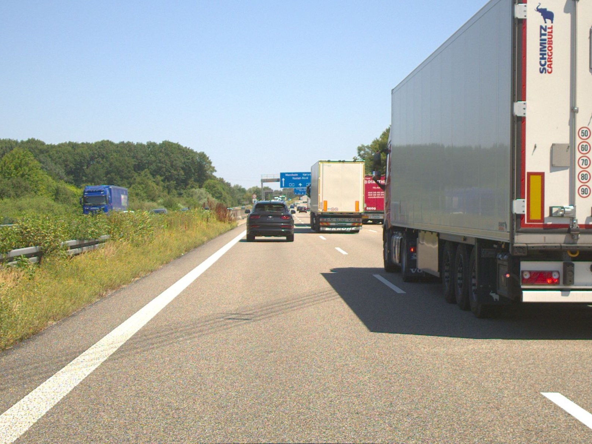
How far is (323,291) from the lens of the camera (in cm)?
2273

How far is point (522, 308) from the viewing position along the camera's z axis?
50.2 ft

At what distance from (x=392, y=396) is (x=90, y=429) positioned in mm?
2750

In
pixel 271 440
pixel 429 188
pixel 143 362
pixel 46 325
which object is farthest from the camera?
pixel 429 188

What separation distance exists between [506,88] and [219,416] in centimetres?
719

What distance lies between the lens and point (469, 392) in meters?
10.6

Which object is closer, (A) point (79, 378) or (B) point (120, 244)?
(A) point (79, 378)

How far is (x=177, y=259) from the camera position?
33463mm

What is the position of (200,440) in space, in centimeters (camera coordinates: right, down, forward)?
(-63, 142, 833)

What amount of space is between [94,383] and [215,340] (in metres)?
3.49

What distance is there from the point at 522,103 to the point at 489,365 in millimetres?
3179

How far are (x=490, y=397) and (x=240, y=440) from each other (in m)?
2.82

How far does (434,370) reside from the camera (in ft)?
39.2

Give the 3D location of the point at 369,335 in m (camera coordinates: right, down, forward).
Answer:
(0.88, 1.35, 15.21)

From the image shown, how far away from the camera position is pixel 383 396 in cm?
1026

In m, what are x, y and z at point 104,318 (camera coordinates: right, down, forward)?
(-2.59, 1.29, 17.14)

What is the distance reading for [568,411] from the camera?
9.60 meters

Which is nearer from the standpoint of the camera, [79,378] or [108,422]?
[108,422]

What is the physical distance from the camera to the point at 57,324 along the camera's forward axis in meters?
15.7

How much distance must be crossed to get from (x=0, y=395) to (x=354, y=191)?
193 ft

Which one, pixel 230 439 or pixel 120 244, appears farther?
pixel 120 244

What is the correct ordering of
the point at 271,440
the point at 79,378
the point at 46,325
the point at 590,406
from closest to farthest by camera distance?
the point at 271,440, the point at 590,406, the point at 79,378, the point at 46,325

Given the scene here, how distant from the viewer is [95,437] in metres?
8.38
